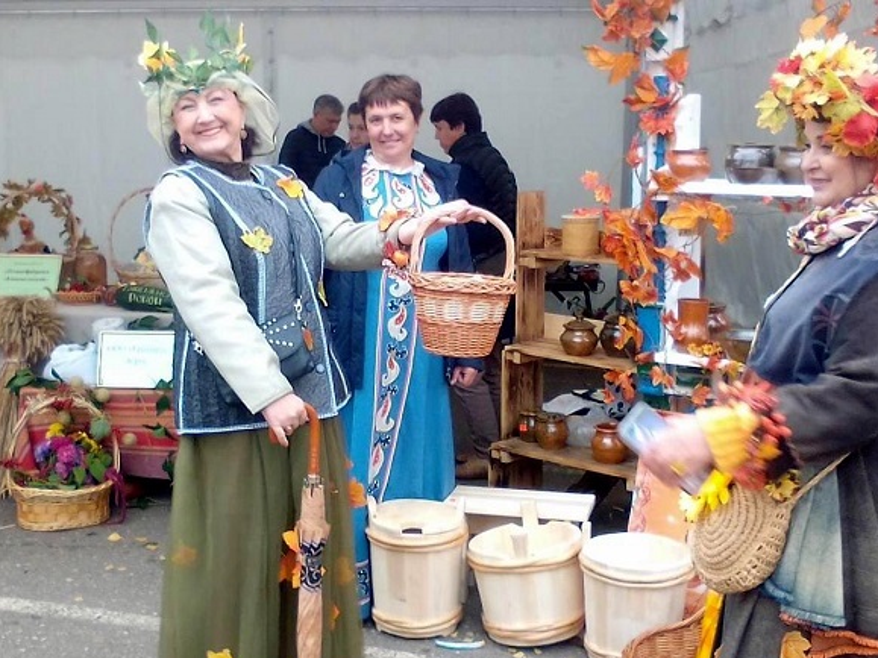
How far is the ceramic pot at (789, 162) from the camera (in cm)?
409.4
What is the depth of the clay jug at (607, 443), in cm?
483.6
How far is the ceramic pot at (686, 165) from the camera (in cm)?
423.8
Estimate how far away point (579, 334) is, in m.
4.883
